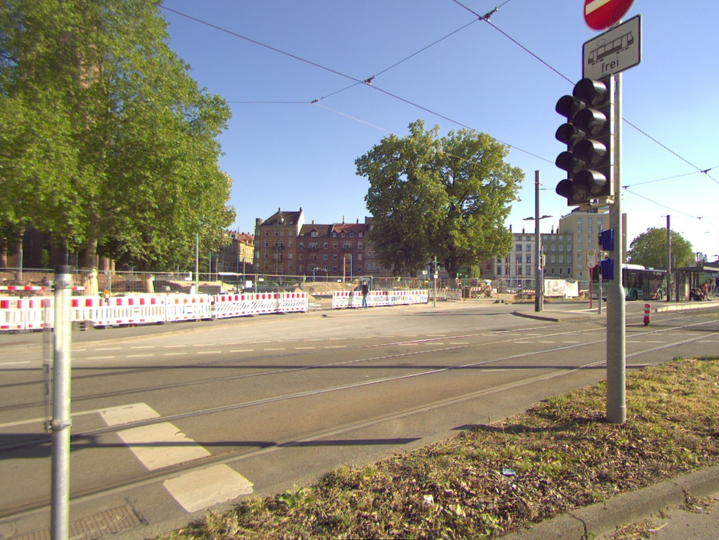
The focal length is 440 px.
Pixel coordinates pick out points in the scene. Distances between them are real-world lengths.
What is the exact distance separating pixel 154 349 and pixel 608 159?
9.37m

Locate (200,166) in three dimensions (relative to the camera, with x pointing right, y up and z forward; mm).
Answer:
(-11985, 7522, 34154)

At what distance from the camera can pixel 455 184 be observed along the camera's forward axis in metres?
55.7

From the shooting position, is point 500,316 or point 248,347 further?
point 500,316

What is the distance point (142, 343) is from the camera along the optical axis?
36.7ft

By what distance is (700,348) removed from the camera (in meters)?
9.55

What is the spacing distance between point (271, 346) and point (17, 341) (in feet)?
19.4

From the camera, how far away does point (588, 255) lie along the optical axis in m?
27.0

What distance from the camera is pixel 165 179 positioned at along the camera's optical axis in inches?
1048

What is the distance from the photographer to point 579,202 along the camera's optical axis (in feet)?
14.3

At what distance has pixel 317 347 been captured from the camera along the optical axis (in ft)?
32.1

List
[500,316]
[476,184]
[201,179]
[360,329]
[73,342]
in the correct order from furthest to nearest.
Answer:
[476,184] → [201,179] → [500,316] → [360,329] → [73,342]

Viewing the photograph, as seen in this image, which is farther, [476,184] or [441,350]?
[476,184]

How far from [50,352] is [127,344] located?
1.56 meters

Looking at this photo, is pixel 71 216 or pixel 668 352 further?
pixel 71 216

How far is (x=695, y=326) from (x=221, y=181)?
3358cm

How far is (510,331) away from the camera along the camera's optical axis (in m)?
12.9

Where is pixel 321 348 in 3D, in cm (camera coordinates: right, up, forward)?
(-82, -164, 962)

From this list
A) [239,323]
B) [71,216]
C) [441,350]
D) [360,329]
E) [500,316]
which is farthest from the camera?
[71,216]

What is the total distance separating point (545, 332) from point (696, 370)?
6341mm

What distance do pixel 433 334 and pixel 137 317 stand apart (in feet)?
36.9

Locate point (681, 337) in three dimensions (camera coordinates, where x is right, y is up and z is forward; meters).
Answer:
(9.01, -1.80, 11.94)

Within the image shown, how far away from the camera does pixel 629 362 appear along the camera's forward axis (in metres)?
7.88
